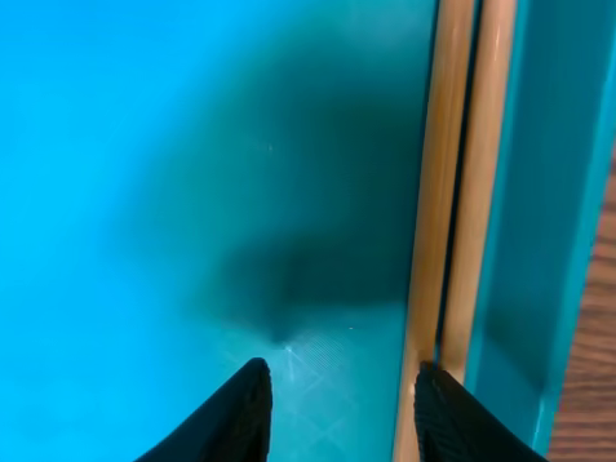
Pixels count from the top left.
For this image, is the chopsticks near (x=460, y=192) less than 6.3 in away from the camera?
Yes.

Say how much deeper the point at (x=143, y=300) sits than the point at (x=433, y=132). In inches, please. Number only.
0.9

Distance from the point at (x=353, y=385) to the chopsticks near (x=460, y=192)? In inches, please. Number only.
2.3

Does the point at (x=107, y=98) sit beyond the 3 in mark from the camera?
Yes.

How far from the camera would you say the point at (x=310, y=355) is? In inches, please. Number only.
4.4

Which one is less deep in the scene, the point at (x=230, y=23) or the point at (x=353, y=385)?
point at (x=230, y=23)

